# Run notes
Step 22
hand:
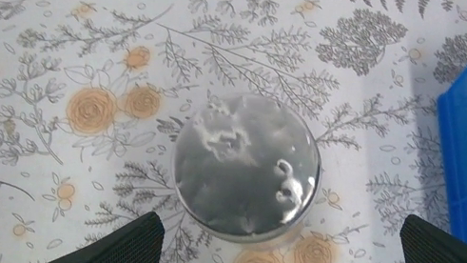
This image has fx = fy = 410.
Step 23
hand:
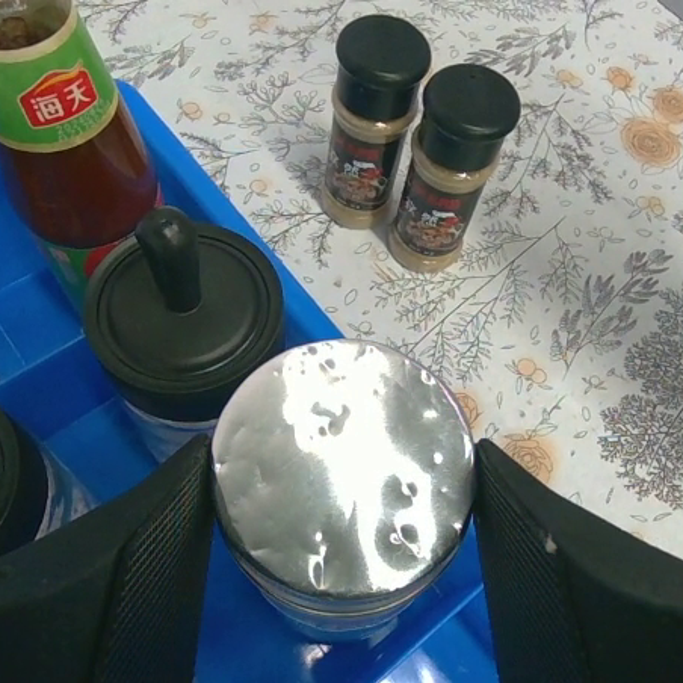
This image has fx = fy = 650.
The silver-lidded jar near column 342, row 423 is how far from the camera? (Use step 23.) It's about 13.5 centimeters away.
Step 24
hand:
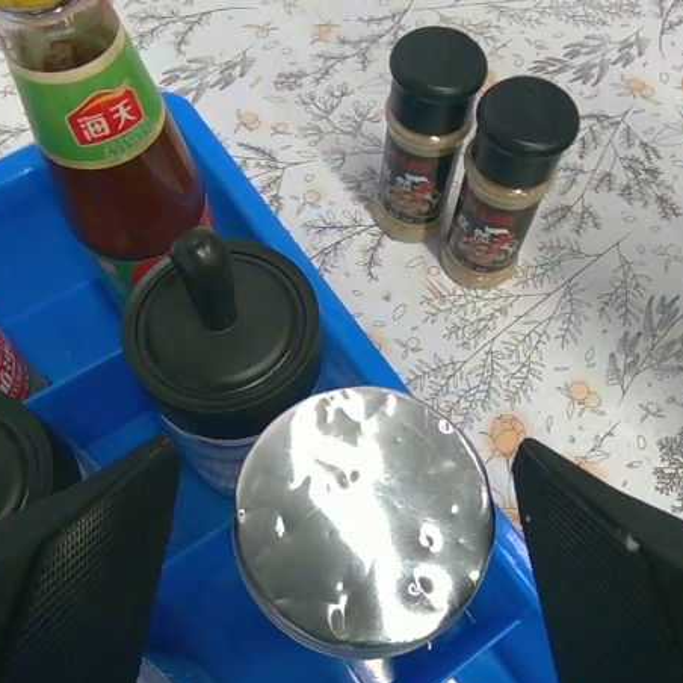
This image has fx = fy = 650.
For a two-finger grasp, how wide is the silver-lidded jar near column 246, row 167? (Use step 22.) roughly 5.4 centimeters
